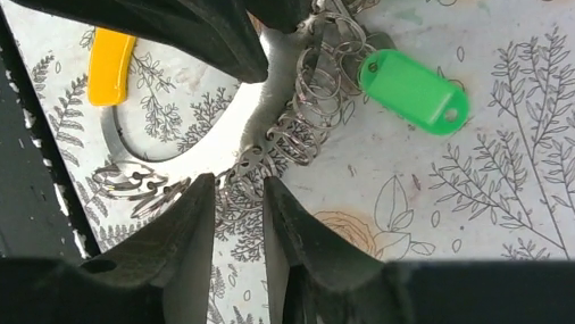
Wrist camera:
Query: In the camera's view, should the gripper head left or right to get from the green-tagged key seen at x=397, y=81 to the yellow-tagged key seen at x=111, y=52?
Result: left
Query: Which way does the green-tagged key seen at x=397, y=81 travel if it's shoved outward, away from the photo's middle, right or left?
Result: right
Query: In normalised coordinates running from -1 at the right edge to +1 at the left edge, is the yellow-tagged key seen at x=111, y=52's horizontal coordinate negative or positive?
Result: positive
